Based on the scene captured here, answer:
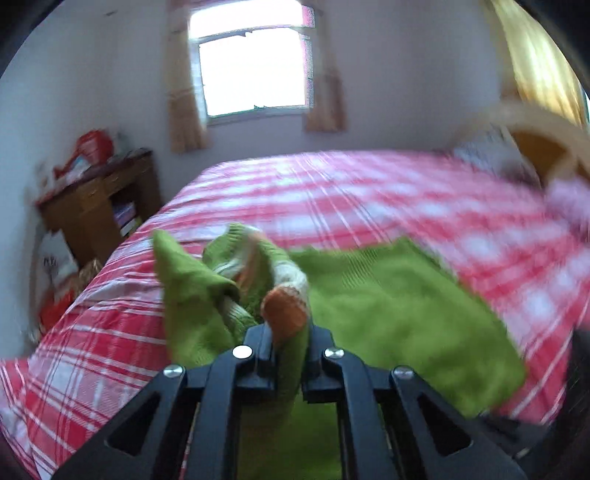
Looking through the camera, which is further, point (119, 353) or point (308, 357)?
point (119, 353)

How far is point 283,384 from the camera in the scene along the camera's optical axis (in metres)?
0.081

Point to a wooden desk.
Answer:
(95,207)

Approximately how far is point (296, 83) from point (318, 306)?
89.89 inches

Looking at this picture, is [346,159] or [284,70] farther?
[284,70]

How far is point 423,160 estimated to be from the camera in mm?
1067

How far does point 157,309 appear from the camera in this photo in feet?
0.786

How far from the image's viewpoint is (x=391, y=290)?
0.231 m

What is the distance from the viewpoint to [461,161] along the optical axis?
108.8 centimetres

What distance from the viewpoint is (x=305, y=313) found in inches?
3.36

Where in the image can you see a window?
(254, 67)

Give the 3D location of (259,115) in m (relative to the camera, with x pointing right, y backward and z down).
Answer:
(-0.285, -1.839, -1.293)

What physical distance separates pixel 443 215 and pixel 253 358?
0.506 meters

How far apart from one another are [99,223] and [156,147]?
1.099 meters

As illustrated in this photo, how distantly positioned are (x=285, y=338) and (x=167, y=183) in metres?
2.442

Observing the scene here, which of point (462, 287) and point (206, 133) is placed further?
point (206, 133)

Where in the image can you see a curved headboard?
(546,137)

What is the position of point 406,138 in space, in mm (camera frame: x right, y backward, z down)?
(1211, -1904, -1183)

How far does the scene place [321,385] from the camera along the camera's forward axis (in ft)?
0.223

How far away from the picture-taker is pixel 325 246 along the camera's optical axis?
0.345m
